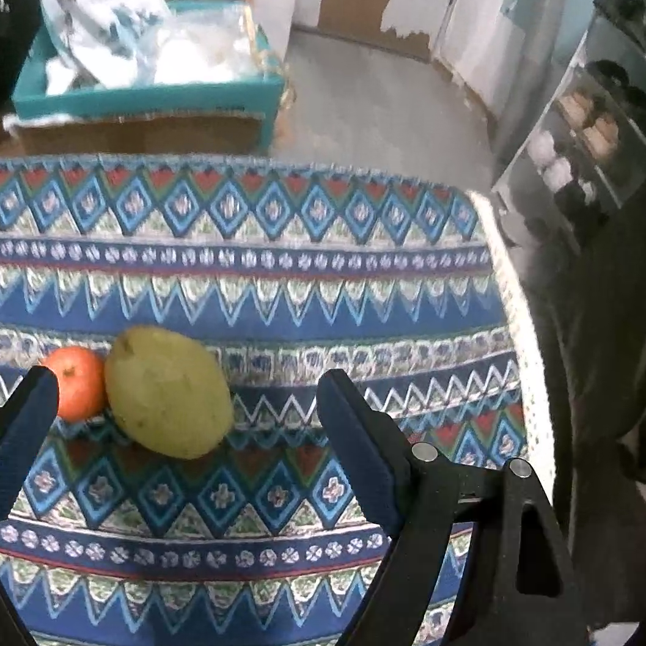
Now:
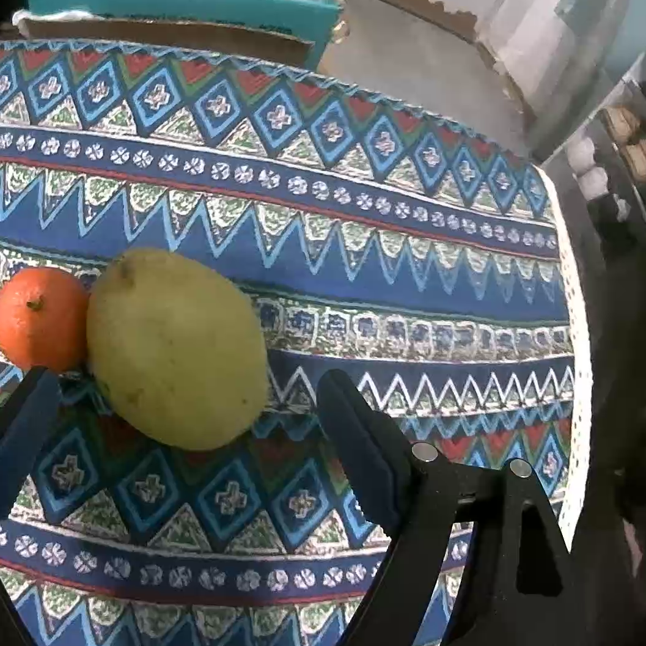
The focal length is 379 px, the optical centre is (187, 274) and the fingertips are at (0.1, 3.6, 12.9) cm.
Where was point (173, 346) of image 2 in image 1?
[163, 390]
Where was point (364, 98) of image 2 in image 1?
[298, 175]
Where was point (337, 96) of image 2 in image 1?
[275, 179]
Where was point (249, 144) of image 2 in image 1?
[208, 232]
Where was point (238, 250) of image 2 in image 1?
[208, 317]
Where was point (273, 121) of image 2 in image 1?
[225, 210]
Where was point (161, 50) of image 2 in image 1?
[133, 162]
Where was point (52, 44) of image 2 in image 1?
[46, 163]
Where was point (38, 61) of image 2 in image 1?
[37, 179]
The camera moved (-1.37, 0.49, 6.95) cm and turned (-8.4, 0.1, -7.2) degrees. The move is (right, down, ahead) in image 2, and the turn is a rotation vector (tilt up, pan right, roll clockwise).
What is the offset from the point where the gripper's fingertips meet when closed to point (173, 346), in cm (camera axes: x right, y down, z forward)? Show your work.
In image 1: (163, 390)
Lens distortion: too large to triangulate
Depth by eye: about 11.7 cm
Right of the camera = (x - centre x) * depth / focal length = (173 - 187) * 11.7 / 379 = -0.4 cm
Down from the camera = (y - centre y) * depth / focal length = (346 - 274) * 11.7 / 379 = 2.2 cm
Offset = (right, down, depth) - fingertips = (-0.4, 2.2, 11.7) - (0.1, 3.6, 12.9) = (-0.5, -1.4, -1.2) cm
Between the fingers? maybe
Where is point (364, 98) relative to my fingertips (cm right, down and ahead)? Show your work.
In image 1: (298, 175)
Lens distortion: too large to triangulate
Depth by eye: about 21.1 cm
Right of the camera: about 11.7 cm
Down from the camera: about -11.6 cm
Offset = (right, down, depth) - fingertips = (11.7, -11.6, 21.1) - (0.1, 3.6, 12.9) = (11.6, -15.2, 8.2) cm
Between the fingers? no
